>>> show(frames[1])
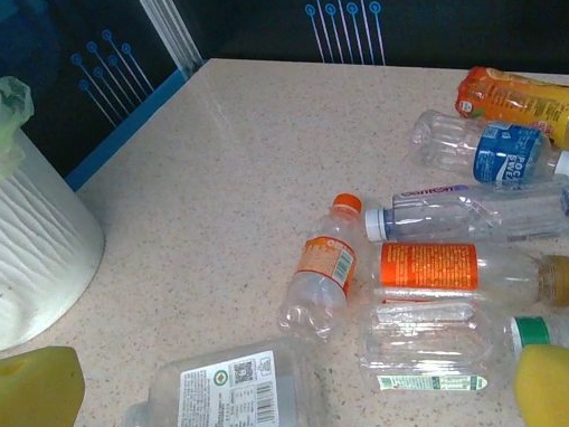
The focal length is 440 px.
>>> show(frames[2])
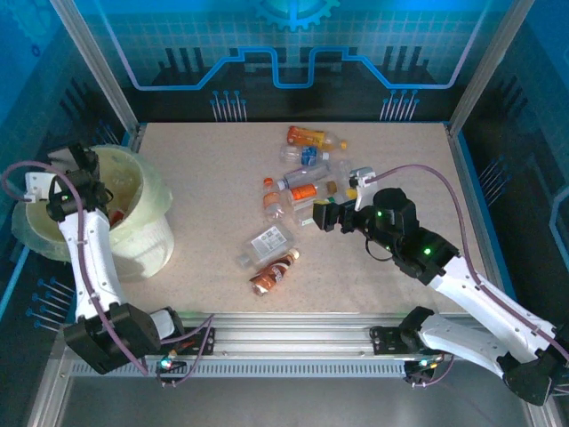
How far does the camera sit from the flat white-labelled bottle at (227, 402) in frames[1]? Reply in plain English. As far as I can tell, the flat white-labelled bottle at (227, 402) in frames[1] is 34.3 centimetres from the camera.
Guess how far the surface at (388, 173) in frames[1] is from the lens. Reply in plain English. The distance between the lens and the surface at (388, 173) in frames[1] is 51.3 centimetres.
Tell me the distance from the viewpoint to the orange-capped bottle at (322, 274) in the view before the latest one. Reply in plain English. Seen from the camera, the orange-capped bottle at (322, 274) in the view before the latest one lies at a depth of 38.3 centimetres.
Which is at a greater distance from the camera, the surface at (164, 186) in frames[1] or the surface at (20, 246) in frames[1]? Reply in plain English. Of the two, the surface at (164, 186) in frames[1] and the surface at (20, 246) in frames[1], the farther is the surface at (164, 186) in frames[1].
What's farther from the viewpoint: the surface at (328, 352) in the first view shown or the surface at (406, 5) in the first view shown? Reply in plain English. Between the surface at (328, 352) in the first view shown and the surface at (406, 5) in the first view shown, the one lying at greater depth is the surface at (406, 5) in the first view shown.
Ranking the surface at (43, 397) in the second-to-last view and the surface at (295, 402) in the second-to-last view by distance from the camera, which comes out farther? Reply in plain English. Seen from the camera, of the surface at (43, 397) in the second-to-last view and the surface at (295, 402) in the second-to-last view the further one is the surface at (295, 402) in the second-to-last view.
